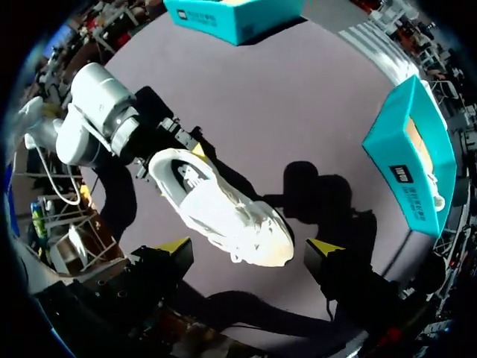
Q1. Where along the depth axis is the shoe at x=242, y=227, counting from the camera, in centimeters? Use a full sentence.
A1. The estimated depth of the shoe at x=242, y=227 from the camera is 20.8 centimeters.

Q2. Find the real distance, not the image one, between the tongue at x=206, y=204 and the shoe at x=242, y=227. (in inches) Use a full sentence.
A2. The distance from the tongue at x=206, y=204 to the shoe at x=242, y=227 is 2.3 inches.

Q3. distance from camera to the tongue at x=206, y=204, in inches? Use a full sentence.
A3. The camera is separated from the tongue at x=206, y=204 by 7.8 inches.

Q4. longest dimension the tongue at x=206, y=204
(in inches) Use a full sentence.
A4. Physically, the tongue at x=206, y=204 is about 3.3 inches in length.

